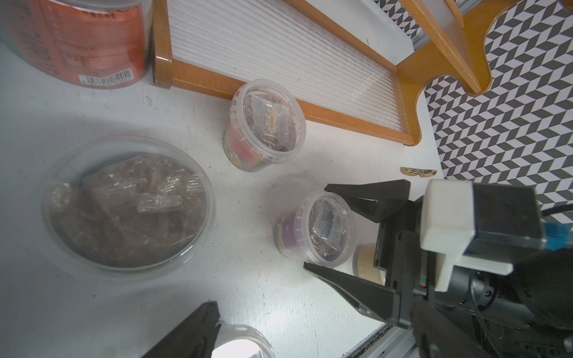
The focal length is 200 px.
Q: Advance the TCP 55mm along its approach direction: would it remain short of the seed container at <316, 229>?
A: Yes
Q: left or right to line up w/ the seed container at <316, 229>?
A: right
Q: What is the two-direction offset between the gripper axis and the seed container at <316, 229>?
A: Right 14mm, down 27mm
